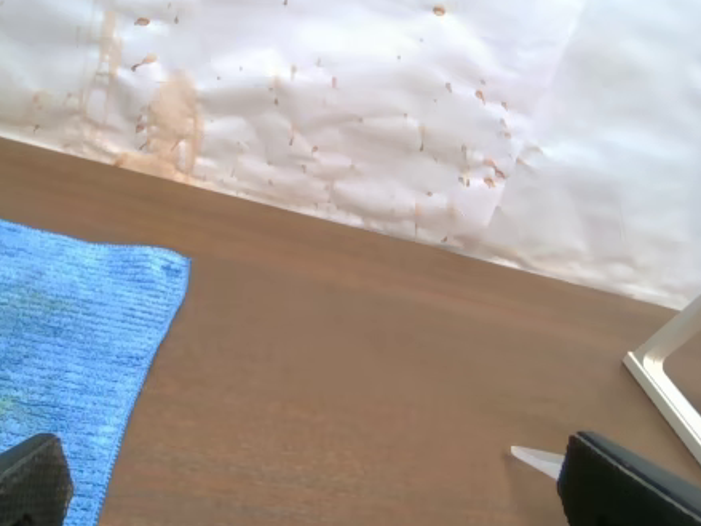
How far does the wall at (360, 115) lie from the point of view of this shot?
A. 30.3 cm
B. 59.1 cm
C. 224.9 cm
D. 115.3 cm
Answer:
B
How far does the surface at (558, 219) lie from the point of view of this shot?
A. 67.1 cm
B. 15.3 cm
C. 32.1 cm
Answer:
A
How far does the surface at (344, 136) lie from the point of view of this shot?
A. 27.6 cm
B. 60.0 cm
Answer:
B
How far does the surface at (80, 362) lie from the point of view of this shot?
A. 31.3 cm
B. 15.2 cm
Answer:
A
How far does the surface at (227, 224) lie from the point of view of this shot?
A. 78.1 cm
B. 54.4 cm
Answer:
B
